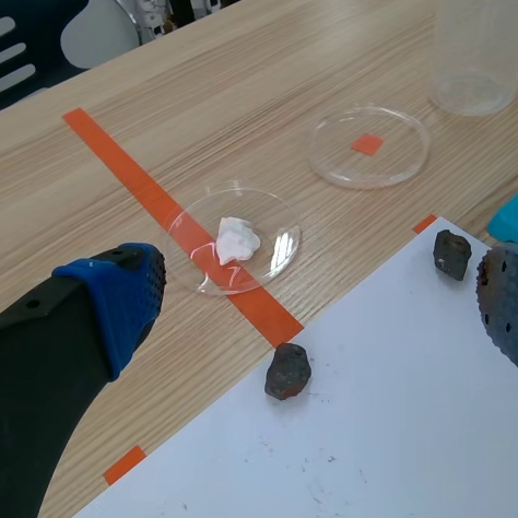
The rough dark brown mineral at [287, 375] width, in cm?
1.9 centimeters

